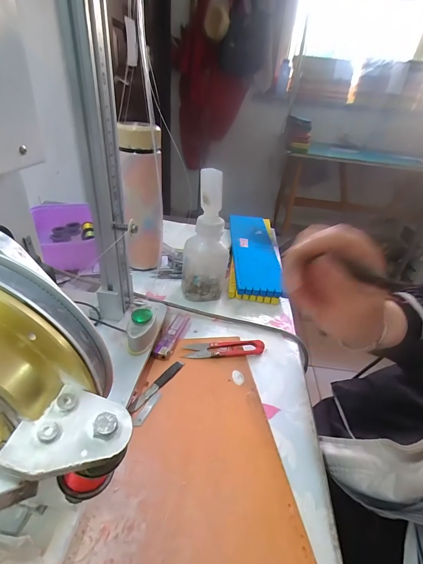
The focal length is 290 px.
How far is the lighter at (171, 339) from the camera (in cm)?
37.2
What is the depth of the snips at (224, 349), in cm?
36.1
